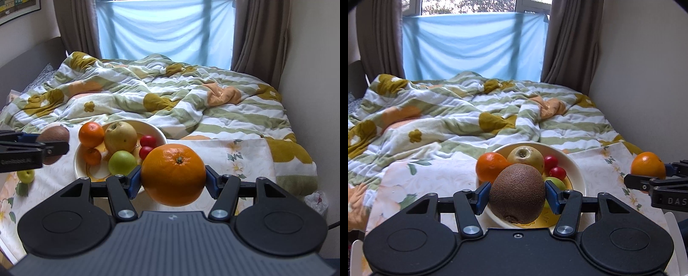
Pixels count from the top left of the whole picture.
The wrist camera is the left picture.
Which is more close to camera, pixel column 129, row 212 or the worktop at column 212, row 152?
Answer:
Pixel column 129, row 212.
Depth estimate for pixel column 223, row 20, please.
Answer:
41.8 inches.
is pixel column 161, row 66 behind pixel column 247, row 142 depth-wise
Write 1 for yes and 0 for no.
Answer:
1
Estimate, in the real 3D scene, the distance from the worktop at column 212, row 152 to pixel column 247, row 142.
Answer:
3.6 inches.
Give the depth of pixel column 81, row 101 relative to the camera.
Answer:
29.7 inches.
